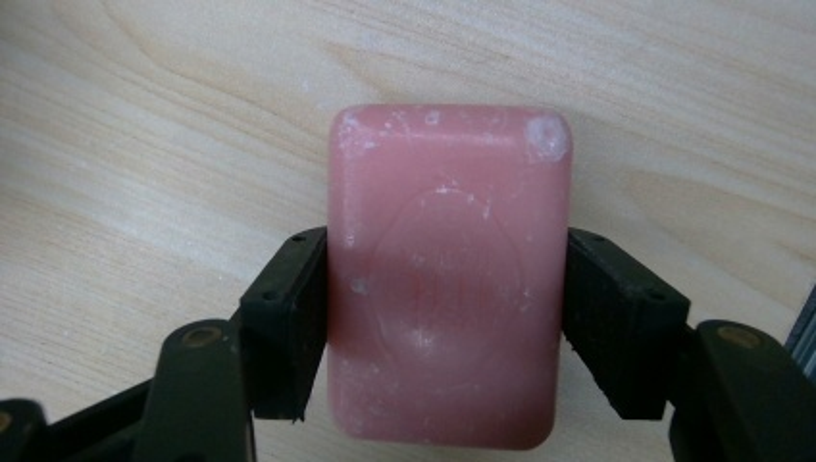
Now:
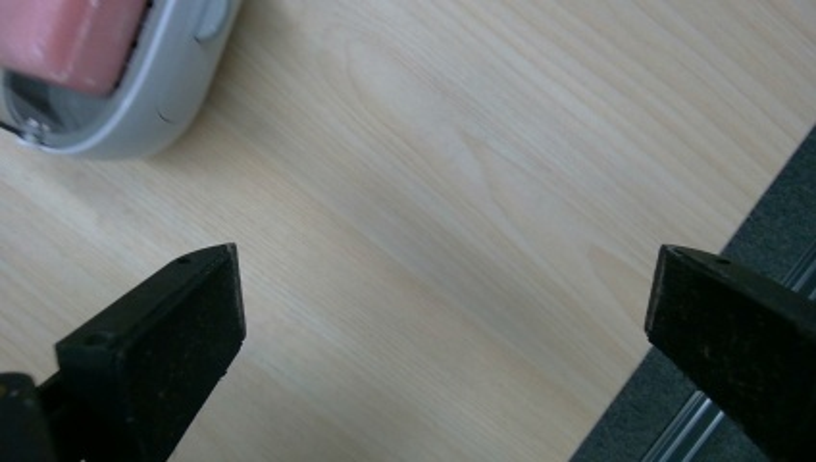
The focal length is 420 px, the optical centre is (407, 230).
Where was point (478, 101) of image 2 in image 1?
out of view
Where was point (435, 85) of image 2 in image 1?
out of view
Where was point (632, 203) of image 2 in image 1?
[676, 65]
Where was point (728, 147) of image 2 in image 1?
out of view
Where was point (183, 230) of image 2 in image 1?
out of view
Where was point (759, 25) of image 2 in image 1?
out of view
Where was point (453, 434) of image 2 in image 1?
out of view
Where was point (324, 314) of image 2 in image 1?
hidden
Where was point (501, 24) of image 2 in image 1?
out of view
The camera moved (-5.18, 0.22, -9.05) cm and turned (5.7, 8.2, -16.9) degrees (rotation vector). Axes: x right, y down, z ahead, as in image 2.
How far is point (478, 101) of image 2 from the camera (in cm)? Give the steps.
Match in image 1: out of view, so can't triangulate
Depth ≈ 20.5 cm
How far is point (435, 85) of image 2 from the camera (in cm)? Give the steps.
Match in image 1: out of view, so can't triangulate
Depth ≈ 20.4 cm
